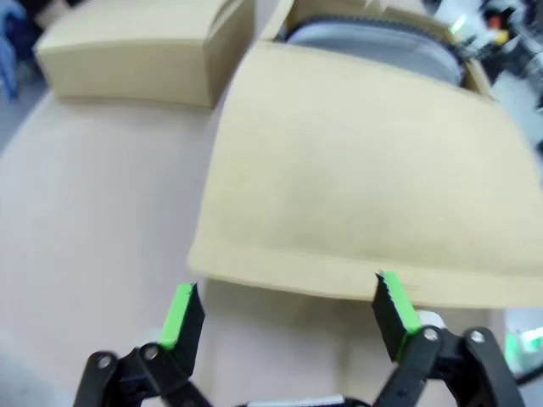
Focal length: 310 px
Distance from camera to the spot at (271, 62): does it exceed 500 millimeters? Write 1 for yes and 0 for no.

0

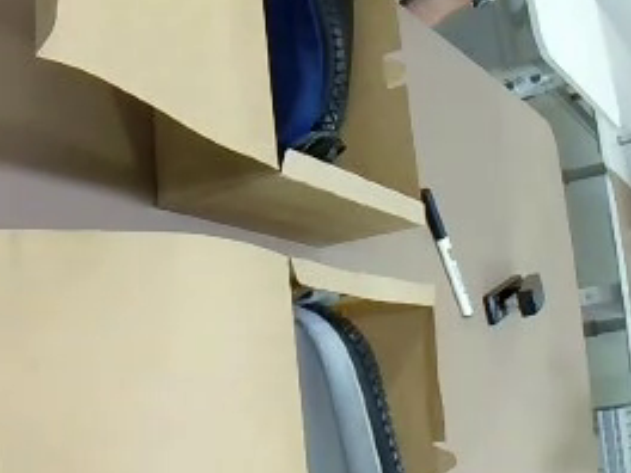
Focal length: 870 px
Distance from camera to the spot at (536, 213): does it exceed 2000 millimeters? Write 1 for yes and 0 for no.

0

